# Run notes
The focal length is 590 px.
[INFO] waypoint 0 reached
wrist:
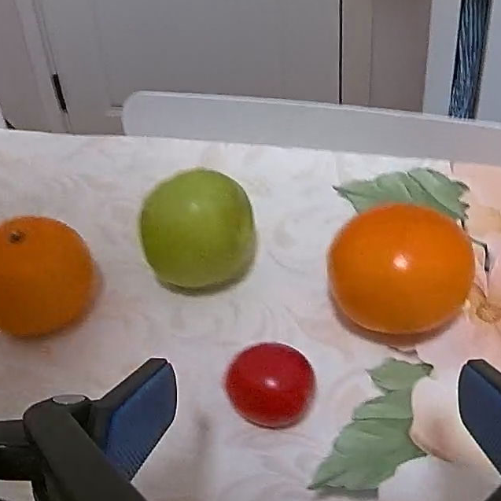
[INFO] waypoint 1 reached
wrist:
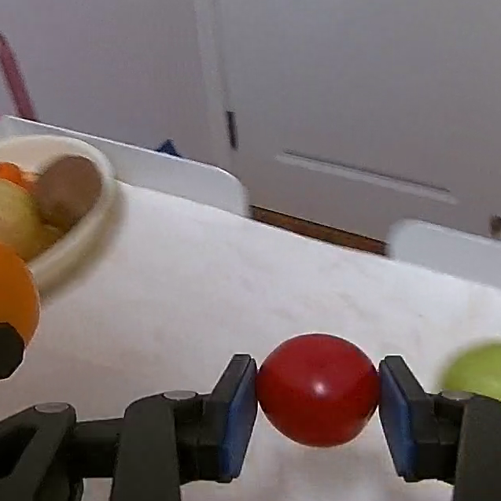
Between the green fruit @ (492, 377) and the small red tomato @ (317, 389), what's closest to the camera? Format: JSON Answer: {"answer": "small red tomato"}
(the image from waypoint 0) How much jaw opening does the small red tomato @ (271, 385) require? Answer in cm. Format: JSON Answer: {"answer_cm": 3.5}
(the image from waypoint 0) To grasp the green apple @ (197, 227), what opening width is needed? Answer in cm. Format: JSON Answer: {"answer_cm": 5.3}
